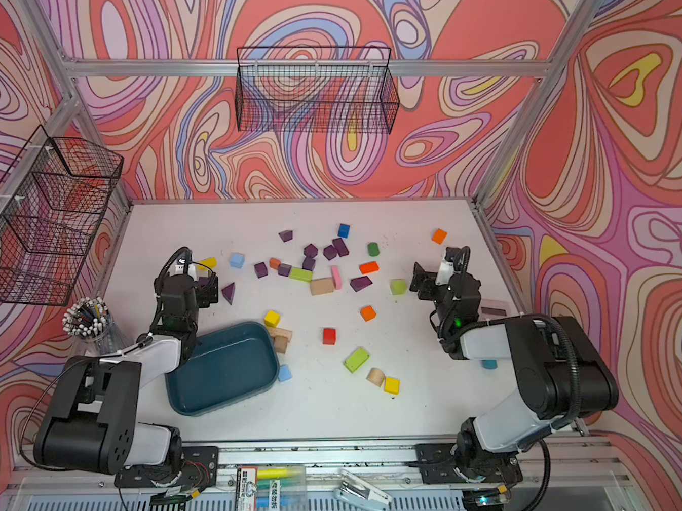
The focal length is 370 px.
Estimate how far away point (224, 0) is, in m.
0.823
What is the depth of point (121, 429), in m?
0.444
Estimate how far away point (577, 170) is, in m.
0.841
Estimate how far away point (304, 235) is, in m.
1.124
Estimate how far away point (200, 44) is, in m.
0.891
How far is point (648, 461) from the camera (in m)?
0.695
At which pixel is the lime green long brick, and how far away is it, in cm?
(305, 275), 104.4 cm
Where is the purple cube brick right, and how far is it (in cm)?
(341, 248), 109.6 cm
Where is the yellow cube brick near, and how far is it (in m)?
(392, 386), 0.850 m
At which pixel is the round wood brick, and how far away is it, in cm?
(376, 375), 86.1 cm
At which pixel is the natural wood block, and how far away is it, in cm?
(318, 286), 101.6 cm
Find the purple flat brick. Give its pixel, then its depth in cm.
(357, 283), 101.8 cm
